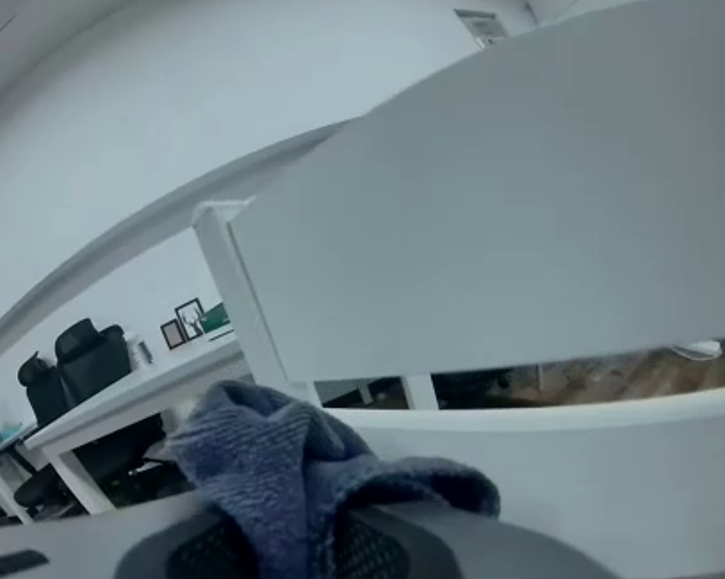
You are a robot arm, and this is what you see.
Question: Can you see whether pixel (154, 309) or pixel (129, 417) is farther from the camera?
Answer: pixel (154, 309)

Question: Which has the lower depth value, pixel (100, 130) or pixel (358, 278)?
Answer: pixel (358, 278)

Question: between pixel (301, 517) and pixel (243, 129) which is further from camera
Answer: pixel (243, 129)

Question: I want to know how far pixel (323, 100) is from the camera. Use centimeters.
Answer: 131.8

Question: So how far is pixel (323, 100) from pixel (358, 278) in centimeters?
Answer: 156.8

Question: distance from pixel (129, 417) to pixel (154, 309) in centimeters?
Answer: 110.5

